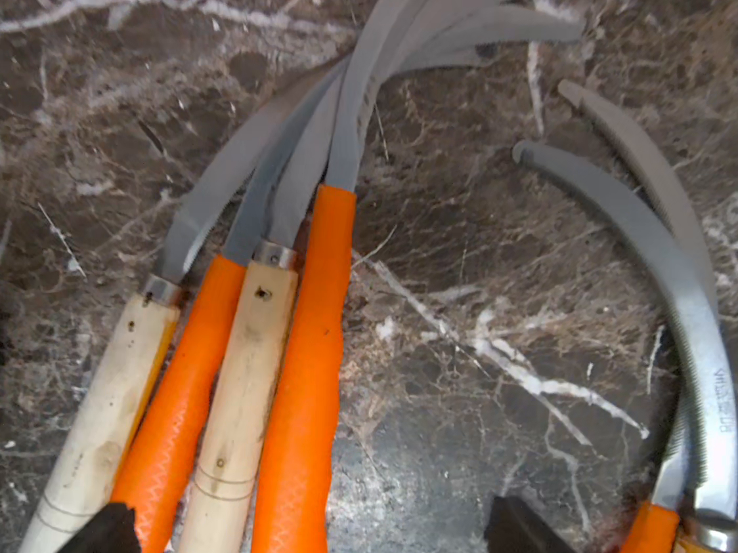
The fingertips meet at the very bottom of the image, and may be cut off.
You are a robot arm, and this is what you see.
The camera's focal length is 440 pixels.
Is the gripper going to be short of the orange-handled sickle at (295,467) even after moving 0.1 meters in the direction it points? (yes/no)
No
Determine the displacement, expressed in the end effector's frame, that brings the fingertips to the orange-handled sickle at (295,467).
Left by 0.008 meters; down by 0.053 meters; forward by 0.060 meters
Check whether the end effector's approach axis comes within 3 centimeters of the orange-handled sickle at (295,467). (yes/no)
No
